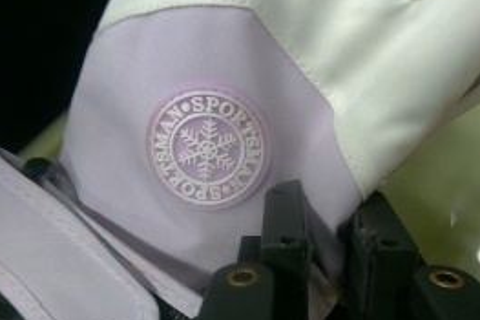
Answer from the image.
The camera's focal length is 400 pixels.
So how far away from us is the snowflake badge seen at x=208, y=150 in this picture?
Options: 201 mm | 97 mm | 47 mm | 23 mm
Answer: 97 mm
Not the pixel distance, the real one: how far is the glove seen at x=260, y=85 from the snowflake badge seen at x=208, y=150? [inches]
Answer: 0.8 in
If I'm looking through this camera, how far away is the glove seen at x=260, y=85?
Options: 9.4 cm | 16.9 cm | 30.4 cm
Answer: 9.4 cm
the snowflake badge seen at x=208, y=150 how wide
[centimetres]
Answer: 2.9 cm
